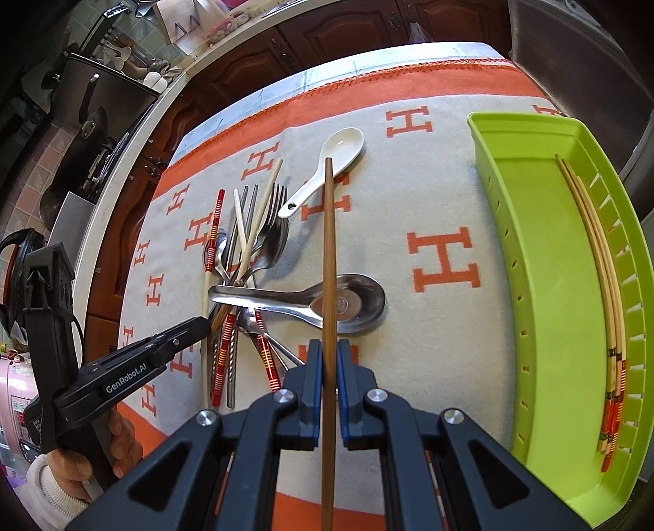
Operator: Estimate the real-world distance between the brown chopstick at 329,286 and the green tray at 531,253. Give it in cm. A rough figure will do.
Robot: 14 centimeters
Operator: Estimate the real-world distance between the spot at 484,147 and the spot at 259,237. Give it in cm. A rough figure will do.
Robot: 20 centimeters
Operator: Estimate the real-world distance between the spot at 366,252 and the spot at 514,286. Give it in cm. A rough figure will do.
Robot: 11 centimeters
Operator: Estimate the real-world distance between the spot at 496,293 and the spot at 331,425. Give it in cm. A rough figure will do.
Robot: 13 centimeters
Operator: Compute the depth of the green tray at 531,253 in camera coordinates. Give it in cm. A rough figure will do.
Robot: That's 13 centimeters.
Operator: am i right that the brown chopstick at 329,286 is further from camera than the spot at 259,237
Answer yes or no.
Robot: no
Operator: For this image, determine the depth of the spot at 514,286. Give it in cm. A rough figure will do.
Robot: The camera is 12 centimeters from the spot at 514,286.
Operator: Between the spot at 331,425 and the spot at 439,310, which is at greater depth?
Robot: I think the spot at 439,310.
